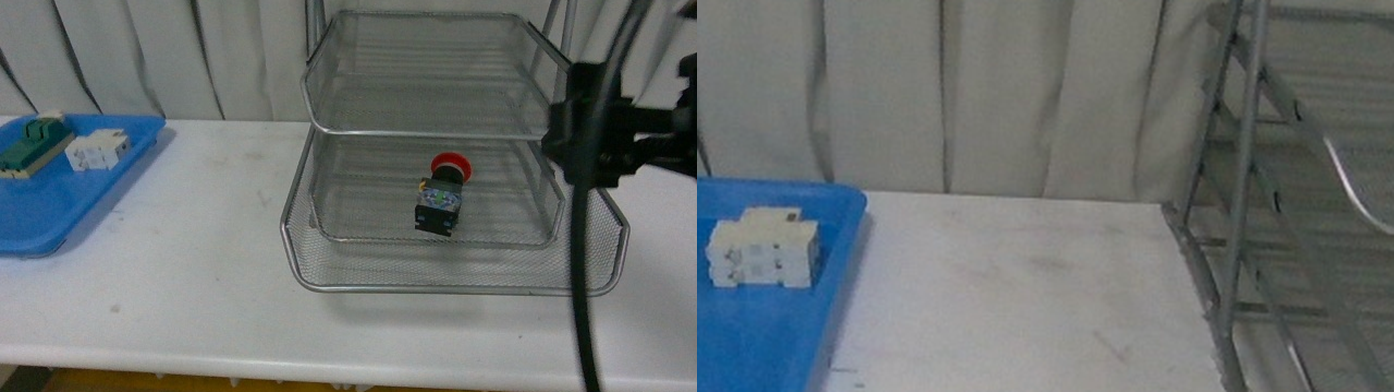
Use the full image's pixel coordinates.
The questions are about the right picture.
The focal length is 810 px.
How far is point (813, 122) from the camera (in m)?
0.71
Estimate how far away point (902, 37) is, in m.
0.66
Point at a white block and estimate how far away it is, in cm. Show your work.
Position in the image: (766, 247)
Opposite edges: (708, 247), (819, 247)
Span in pixels = 819 - 708 = 111 px
Actual span ≈ 8.1 cm
Distance = focal length × actual span / span in pixels = 810 × 8.1 / 111 = 59.1 cm
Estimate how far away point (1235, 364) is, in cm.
53.7
